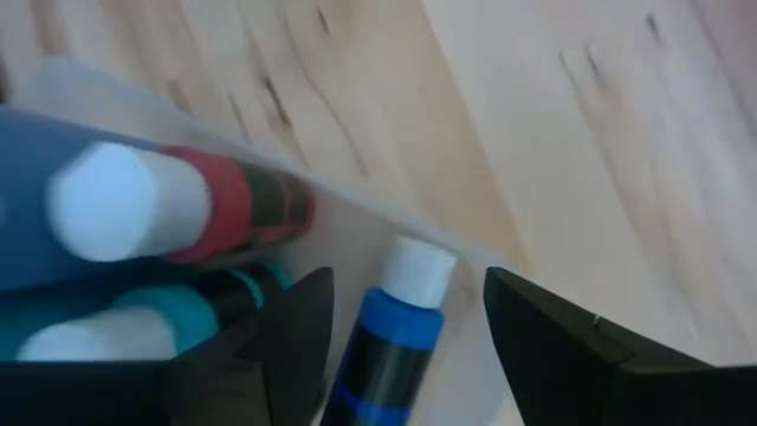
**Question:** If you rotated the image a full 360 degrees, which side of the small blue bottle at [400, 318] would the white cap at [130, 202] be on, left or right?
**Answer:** Left.

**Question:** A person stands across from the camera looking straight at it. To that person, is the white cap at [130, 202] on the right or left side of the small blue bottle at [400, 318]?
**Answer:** Right.

